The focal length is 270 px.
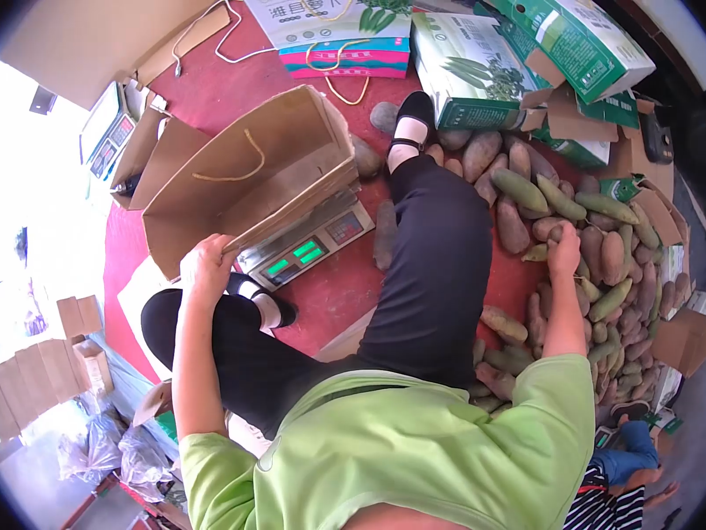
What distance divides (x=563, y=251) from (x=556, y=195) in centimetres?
24.9

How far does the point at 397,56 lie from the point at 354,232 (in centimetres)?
46.9

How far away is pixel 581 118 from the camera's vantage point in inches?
17.62

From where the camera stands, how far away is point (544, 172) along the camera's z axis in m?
0.557

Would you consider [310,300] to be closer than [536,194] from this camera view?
No

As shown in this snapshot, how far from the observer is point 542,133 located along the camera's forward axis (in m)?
0.538

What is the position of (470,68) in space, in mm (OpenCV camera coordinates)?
(256, -432, 438)

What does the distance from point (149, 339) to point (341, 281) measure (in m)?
0.498

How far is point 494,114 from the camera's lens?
0.479 metres

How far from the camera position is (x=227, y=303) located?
536mm

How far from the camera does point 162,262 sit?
1.220ft

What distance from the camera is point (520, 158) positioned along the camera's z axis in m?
0.534

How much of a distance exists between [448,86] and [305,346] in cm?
76.6

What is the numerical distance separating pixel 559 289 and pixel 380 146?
21.37 inches

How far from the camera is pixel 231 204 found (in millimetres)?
604

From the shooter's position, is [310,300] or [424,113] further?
[310,300]

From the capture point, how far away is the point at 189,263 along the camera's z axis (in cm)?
32.9

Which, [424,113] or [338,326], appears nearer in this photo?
[424,113]

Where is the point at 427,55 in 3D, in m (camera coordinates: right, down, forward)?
(0.173, -0.495, 0.479)

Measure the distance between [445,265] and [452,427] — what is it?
0.589 feet

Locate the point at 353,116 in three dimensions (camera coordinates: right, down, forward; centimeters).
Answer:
(-0.2, -40.7, 66.3)
